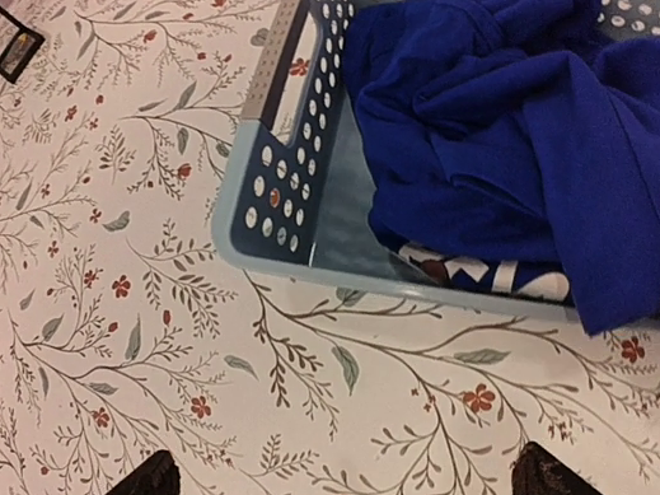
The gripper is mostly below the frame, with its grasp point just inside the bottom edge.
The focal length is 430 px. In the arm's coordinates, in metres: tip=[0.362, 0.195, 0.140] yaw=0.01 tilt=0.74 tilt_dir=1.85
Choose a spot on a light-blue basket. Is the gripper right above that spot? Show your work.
Light-blue basket: pixel (300, 225)
Where the gripper would land: (404, 414)
Error right in the picture ~ -0.049 m
Error up in the picture ~ 0.101 m
Picture right, in the arm's axes = (cos(yaw), sin(yaw)) = (cos(0.01), sin(0.01)) = (1.000, 0.010)
Picture up, in the arm's axes = (-sin(yaw), cos(yaw)) = (-0.010, 1.000)
Move = error right * picture right + error up * picture up = -0.049 * (1.000, 0.010) + 0.101 * (-0.010, 1.000) = (-0.050, 0.101) m
New position = tip + move = (0.362, 0.195) + (-0.050, 0.101) = (0.312, 0.296) m
Length of the move = sqrt((-0.050)**2 + 0.101**2) = 0.113 m
Lined up (within 0.02 m)? 0.113 >= 0.02, so no
